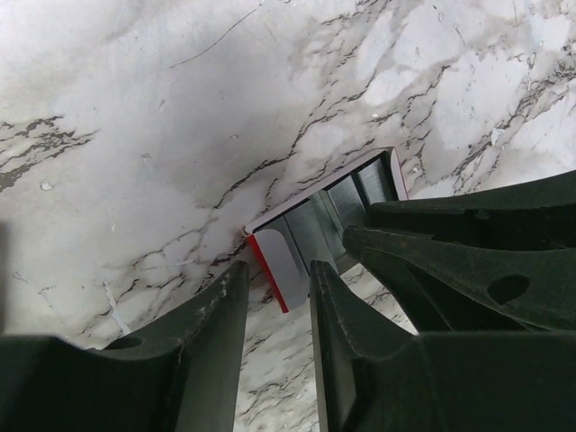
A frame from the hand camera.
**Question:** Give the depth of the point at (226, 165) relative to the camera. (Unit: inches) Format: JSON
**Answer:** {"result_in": 5.6}

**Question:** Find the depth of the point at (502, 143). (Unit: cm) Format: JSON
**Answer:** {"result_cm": 20.4}

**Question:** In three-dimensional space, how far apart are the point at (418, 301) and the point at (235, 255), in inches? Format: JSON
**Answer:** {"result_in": 2.8}

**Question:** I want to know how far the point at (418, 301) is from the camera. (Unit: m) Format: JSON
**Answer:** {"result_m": 0.136}

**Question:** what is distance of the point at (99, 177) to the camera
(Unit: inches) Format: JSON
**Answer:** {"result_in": 4.9}

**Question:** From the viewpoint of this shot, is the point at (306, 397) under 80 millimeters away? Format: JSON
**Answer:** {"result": false}

